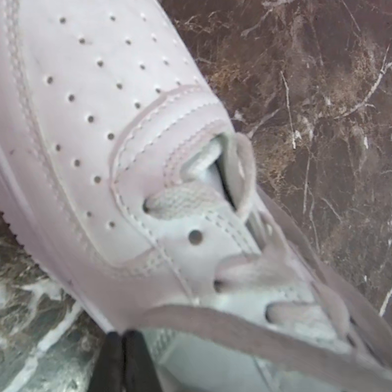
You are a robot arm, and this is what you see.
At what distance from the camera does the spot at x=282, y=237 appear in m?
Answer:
0.115m
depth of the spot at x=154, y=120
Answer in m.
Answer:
0.092m
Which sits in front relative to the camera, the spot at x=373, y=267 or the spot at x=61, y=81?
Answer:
The spot at x=61, y=81
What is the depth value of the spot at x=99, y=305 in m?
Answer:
0.107m
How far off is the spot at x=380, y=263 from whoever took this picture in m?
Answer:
0.381m
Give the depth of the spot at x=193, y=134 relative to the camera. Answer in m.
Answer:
0.098m
